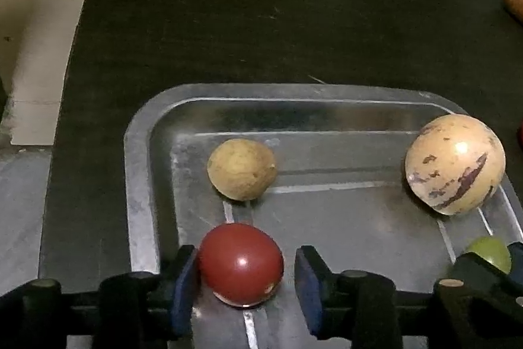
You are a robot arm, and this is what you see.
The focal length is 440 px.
Question: What's the distance to the metal tray from the camera position (m)?
Answer: 0.210m

Question: How wide does the hand have to open to take the red tomato at (241, 264) (m)?
Answer: 0.028m

Question: Estimate how far from the lens the striped pale fruit at (455, 162) is. Answer in m.
Answer: 0.186m

